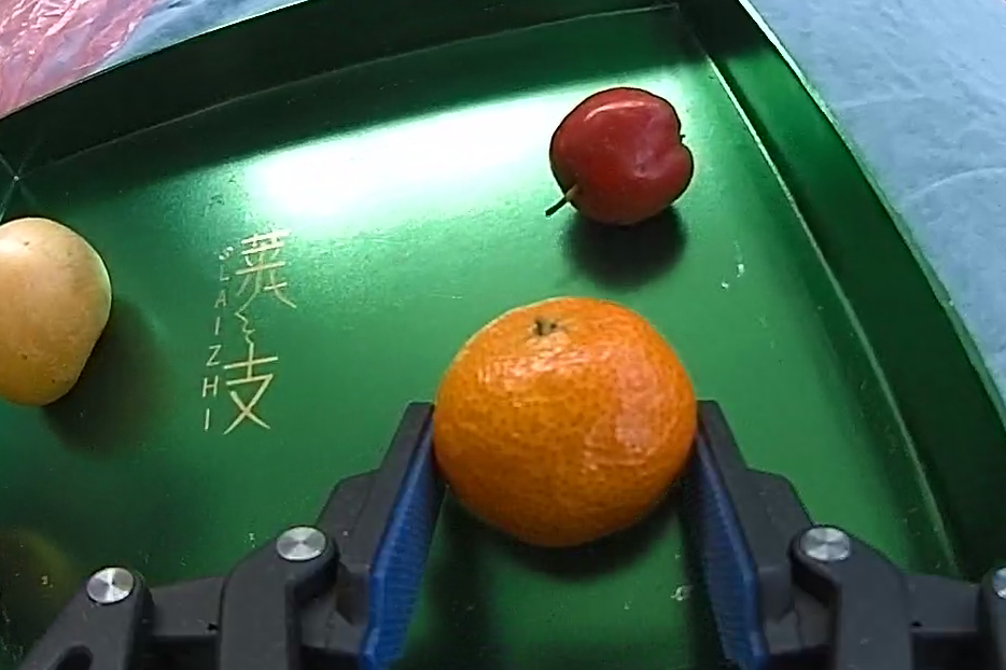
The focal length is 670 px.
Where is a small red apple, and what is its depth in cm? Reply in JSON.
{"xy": [622, 156], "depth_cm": 14.9}
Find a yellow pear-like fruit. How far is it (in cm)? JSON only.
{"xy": [32, 310], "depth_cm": 12.8}
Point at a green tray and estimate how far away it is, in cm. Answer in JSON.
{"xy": [769, 142], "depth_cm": 17.4}
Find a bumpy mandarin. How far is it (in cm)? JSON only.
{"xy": [566, 423], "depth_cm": 9.5}
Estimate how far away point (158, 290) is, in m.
0.168
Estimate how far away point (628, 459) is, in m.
0.095
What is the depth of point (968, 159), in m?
0.159
